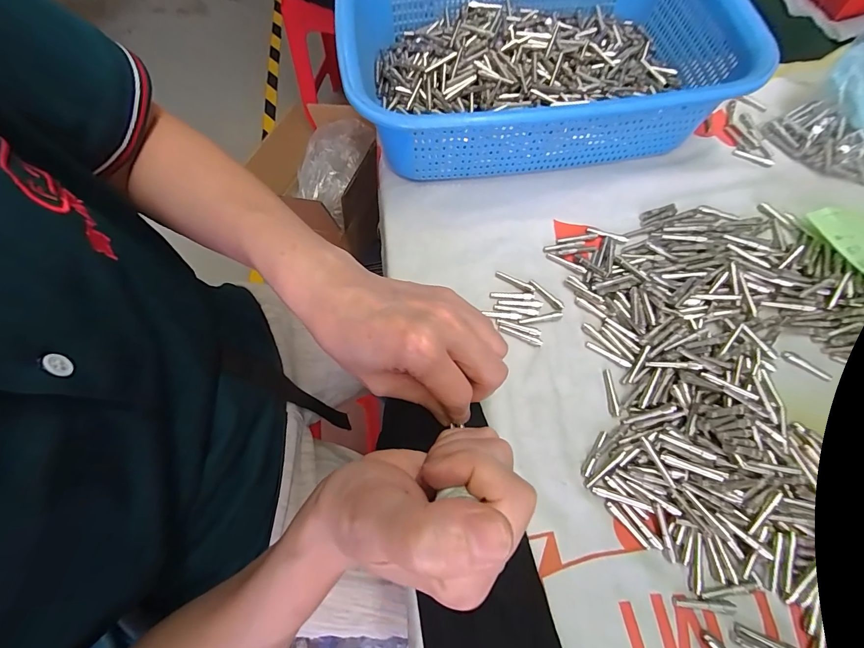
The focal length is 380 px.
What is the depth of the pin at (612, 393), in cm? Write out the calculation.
Opposite edges: (607, 369), (615, 417)
Real size ≈ 3.0 cm
Size in the image = √((615 - 607)² + (417 - 369)²) = 49 px
Distance = focal length · real size / size in the image = 380 · 3.0 / 49 = 23.3 cm
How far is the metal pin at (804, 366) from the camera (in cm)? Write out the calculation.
Opposite edges: (781, 352), (832, 378)
Real size ≈ 3.6 cm
Size in the image = √((832 - 781)² + (378 - 352)²) = 57 px
Distance = focal length · real size / size in the image = 380 · 3.6 / 57 = 24.0 cm
